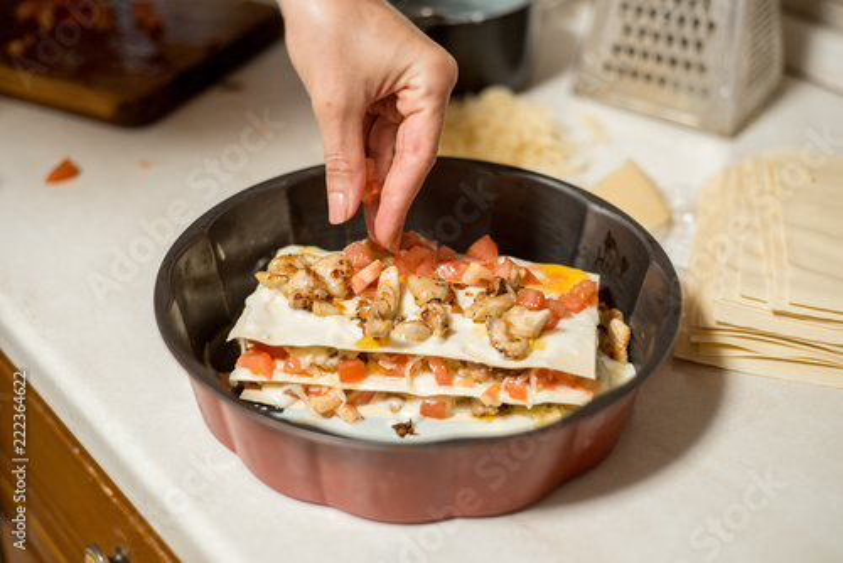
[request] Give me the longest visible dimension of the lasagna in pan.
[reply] Approximately 19.5 cm
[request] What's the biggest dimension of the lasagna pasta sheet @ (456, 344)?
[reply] Approximately 17.3 cm
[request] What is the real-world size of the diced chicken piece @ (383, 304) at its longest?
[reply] Approximately 3.5 cm
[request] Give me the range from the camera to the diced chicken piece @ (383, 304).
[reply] Approximately 62.1 cm
